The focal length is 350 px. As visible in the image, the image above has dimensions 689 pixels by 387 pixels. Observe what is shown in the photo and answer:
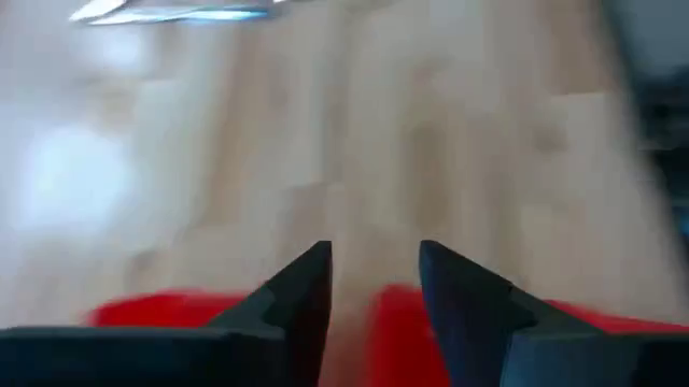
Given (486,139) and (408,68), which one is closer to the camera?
(486,139)

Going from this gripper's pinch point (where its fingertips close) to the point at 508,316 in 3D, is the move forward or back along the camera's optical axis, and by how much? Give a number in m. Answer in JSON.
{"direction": "back", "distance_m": 0.048}

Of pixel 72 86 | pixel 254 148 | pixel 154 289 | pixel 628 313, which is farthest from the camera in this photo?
pixel 72 86

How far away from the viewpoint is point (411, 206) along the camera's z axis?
272 millimetres

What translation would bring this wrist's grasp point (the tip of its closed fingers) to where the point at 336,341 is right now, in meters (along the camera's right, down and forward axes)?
(-0.017, 0.082, 0.133)

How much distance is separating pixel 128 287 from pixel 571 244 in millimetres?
340

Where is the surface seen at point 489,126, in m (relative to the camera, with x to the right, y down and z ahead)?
(0.119, -0.059, 0.289)

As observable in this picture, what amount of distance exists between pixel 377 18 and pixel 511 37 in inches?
5.14

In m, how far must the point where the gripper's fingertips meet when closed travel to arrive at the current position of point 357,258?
0.16

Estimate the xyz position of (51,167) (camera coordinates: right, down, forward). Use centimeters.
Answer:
(-29.0, -2.9, 33.8)

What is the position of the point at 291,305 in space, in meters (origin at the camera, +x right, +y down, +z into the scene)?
(-0.010, 0.020, 0.064)

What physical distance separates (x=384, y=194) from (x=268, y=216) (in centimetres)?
9.6

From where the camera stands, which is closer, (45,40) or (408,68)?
(408,68)

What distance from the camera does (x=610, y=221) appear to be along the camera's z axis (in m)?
0.25

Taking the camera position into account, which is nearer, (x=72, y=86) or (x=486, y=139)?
(x=486, y=139)

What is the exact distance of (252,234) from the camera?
28.2 cm

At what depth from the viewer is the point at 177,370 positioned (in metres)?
0.03

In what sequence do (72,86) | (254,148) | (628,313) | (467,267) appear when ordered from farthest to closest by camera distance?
(72,86)
(254,148)
(628,313)
(467,267)

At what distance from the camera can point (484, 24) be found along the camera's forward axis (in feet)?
1.09

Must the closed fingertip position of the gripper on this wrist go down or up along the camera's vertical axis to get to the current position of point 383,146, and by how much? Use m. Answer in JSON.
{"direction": "up", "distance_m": 0.061}

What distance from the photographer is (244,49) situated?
1.184ft

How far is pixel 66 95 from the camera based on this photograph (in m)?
0.37

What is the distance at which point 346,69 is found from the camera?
333 mm

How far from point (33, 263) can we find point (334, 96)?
0.30m

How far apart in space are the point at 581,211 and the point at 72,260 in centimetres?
41.2

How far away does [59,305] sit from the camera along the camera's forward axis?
0.28m

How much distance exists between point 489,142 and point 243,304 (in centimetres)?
26.6
